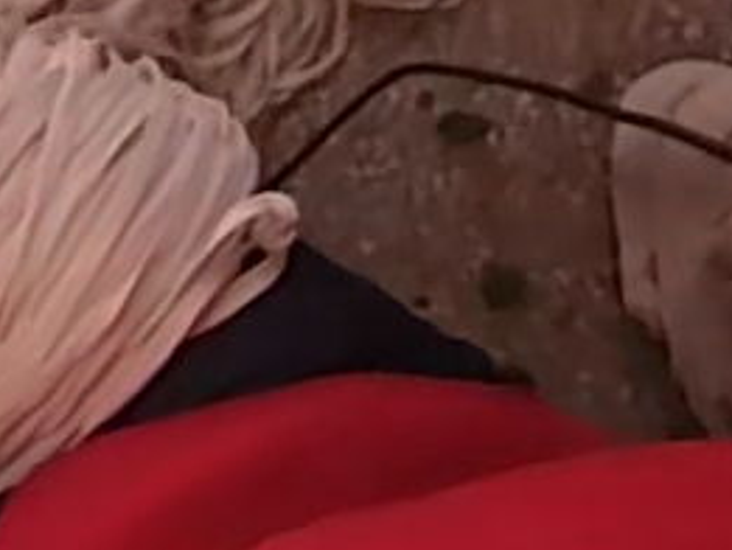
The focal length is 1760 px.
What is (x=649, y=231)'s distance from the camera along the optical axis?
1092 mm

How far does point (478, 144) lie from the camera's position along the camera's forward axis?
1.067 m

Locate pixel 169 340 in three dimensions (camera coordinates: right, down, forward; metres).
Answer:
(-0.063, 0.021, 0.564)

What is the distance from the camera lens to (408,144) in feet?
3.470

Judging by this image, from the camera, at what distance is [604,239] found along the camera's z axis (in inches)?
43.24

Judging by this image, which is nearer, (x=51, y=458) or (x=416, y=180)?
(x=51, y=458)

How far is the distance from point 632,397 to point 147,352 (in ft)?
1.942

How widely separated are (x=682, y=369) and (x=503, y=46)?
0.747 ft

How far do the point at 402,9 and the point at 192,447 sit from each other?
0.552 m

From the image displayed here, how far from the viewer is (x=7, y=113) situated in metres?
0.559

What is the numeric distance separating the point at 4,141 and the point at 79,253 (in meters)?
0.044

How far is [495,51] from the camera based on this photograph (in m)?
1.105

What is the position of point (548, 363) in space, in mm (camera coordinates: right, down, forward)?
(111, 54, 1095)

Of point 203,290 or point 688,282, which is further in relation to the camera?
point 688,282

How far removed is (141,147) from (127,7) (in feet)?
1.229

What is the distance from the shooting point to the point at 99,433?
580mm

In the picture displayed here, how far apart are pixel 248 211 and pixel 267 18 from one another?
0.463m

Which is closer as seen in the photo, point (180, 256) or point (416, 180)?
point (180, 256)

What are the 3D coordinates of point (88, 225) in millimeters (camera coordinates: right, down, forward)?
(-88, -16, 554)

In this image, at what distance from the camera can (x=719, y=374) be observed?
107.7 cm

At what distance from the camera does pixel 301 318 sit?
613 mm
